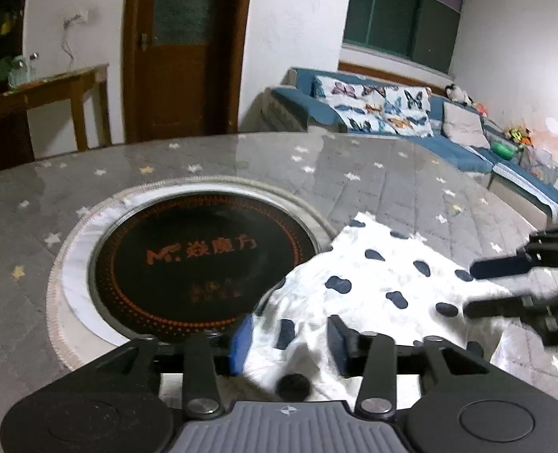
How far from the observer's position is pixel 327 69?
211.8 cm

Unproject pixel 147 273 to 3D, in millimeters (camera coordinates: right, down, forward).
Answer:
(-120, 41, 250)

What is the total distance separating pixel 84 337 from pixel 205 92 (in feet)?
7.527

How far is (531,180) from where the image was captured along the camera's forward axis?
1903 mm

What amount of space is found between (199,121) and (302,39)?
40.65 inches

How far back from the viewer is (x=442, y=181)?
516 mm

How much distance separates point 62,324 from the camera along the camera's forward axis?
7.34 inches

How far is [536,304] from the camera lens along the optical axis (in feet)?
0.407

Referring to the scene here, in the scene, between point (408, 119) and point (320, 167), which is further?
point (408, 119)

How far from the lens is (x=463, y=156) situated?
2.047 metres

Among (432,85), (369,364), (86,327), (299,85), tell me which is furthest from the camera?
(432,85)

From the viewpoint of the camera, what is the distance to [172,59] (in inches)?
74.61

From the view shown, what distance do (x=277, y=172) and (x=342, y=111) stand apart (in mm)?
1738

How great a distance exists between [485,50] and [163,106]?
144.93 inches

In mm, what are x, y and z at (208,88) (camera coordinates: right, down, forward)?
(-554, -1089, 2115)

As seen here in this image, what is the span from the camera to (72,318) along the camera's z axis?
19.4 cm

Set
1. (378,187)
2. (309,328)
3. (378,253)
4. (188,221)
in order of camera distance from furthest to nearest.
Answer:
(378,187) → (188,221) → (378,253) → (309,328)

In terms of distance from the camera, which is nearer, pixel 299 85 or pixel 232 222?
pixel 232 222

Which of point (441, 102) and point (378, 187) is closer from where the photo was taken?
point (378, 187)

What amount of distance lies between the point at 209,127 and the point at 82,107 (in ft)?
4.198

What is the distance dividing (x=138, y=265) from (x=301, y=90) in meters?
2.044

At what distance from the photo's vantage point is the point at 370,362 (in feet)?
0.269

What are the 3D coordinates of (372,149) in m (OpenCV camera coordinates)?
(0.196, -0.166, 0.598)
